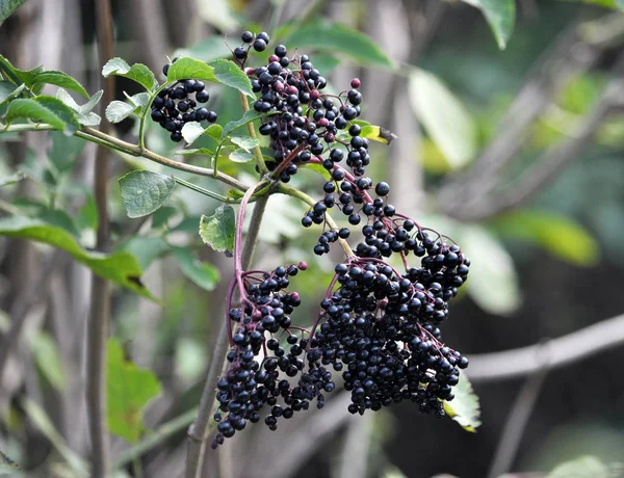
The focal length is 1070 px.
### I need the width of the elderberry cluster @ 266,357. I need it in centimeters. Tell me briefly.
Maybe 4.5 centimeters.

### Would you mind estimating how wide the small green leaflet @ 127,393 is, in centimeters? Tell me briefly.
3.5 centimeters wide.

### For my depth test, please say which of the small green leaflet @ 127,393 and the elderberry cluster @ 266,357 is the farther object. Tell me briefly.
Looks like the small green leaflet.

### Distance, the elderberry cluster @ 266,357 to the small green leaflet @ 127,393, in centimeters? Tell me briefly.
Straight line: 27.1 centimeters.

